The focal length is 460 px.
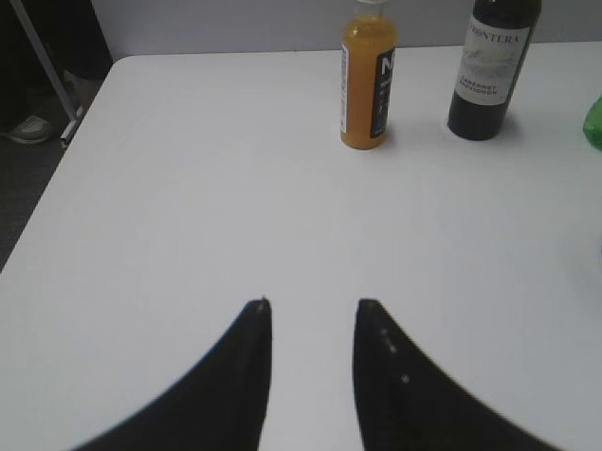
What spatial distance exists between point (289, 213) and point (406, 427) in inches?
14.74

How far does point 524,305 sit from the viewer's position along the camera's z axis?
1.221 feet

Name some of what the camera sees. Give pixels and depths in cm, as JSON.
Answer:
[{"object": "orange juice bottle", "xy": [367, 74], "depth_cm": 44.1}, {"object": "wine bottle", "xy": [492, 68], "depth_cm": 44.2}]

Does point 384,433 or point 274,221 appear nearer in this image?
point 384,433

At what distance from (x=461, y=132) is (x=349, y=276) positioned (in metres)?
0.231

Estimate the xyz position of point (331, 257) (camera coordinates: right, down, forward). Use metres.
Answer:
(0.026, 0.028, 0.405)

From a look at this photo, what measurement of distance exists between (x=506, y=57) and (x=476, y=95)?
0.159ft

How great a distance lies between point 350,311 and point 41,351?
23.1 cm

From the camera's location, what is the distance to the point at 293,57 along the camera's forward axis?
2.087 feet

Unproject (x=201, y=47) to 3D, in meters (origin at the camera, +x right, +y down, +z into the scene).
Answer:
(-0.138, -0.246, 0.642)

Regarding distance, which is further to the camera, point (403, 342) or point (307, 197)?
point (307, 197)

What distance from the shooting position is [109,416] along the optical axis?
0.317 metres

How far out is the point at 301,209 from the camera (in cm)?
44.3

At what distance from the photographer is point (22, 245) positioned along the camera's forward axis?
1.360ft

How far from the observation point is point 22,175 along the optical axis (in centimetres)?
165.6

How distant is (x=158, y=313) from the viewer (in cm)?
36.9

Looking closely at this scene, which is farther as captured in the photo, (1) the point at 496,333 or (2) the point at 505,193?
(2) the point at 505,193

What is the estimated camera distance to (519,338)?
0.353m
